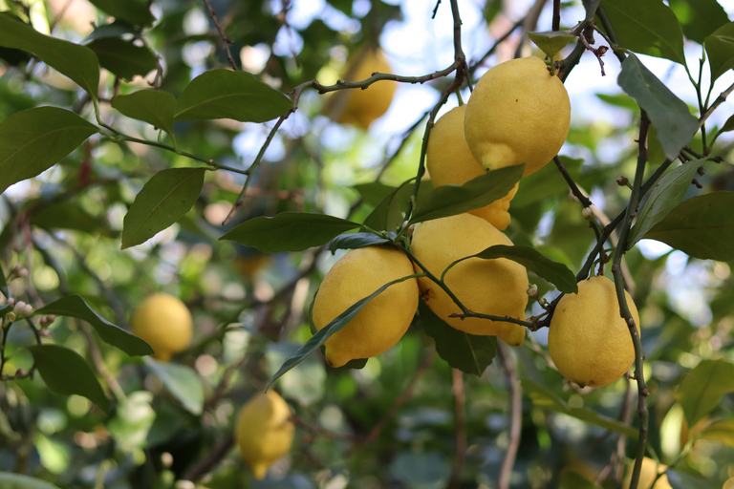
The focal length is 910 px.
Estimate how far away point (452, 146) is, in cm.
55.3
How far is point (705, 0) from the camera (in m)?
0.69
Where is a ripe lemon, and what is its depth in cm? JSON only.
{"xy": [471, 275], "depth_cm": 52.9}
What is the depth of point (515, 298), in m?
0.54
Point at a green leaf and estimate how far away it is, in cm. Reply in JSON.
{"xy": [329, 330], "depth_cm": 48.8}
